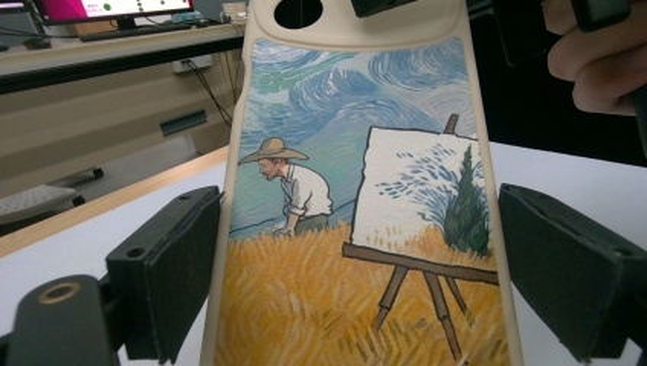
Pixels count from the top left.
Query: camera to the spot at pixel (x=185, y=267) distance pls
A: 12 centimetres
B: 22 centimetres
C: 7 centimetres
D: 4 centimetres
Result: C
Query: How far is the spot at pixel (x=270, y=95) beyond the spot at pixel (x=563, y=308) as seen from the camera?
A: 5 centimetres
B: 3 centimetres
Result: B
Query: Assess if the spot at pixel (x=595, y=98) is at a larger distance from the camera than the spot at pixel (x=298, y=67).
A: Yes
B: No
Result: A
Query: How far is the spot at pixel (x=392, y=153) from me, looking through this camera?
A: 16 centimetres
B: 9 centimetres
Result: B
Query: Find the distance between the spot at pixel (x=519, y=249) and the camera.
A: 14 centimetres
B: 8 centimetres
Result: B
